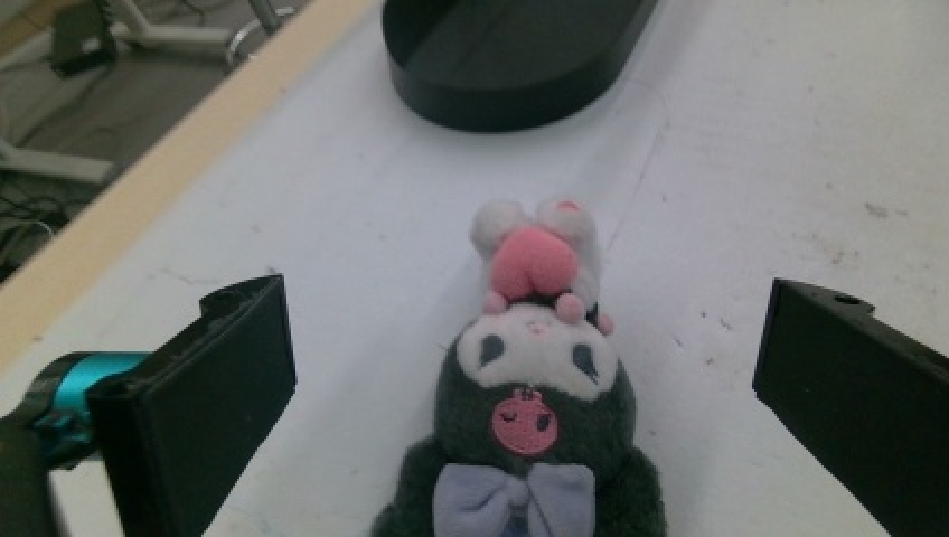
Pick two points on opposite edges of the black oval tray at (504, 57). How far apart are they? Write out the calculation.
True size ≈ 13.3 cm
Edge pixels: (390, 66), (623, 66)
Size in pixels = 623 − 390 = 233 px
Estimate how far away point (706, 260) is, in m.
0.215
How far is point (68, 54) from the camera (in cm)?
164.3
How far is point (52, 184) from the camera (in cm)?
135.9
